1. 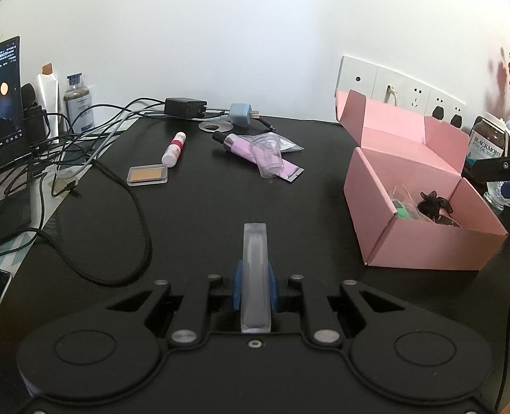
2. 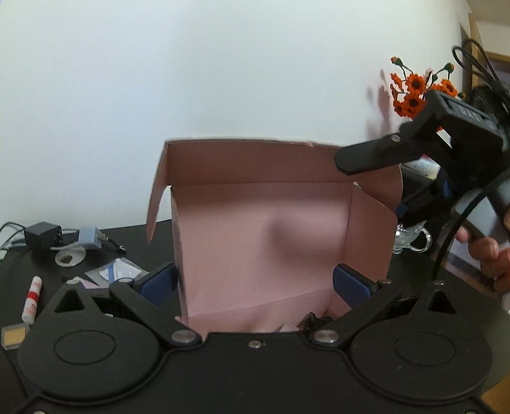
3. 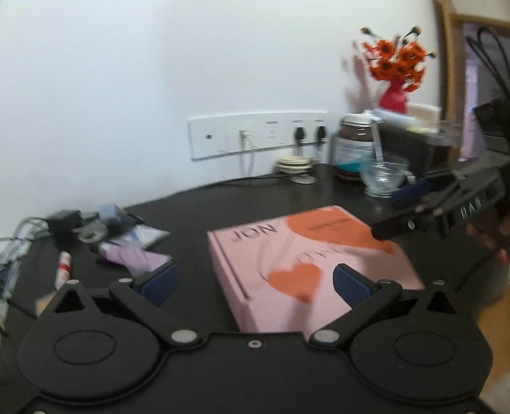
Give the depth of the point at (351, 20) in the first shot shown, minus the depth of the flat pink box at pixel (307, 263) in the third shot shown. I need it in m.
0.150 m
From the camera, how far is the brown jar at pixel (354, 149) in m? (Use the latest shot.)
0.524 m
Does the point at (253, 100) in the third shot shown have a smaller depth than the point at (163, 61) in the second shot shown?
No
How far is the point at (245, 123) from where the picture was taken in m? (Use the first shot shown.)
0.396 m
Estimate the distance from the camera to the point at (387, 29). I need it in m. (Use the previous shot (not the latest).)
0.560 m
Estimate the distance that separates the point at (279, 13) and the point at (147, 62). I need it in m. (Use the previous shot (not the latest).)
0.306 m
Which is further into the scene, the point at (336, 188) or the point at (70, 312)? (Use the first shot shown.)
The point at (336, 188)
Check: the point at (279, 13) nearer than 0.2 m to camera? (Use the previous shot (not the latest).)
No
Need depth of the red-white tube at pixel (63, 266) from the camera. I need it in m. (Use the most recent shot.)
0.255 m
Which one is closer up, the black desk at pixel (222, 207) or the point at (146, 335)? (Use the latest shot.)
The point at (146, 335)
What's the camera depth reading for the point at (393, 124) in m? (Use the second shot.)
0.712 m
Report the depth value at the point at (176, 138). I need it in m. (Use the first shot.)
0.307 m
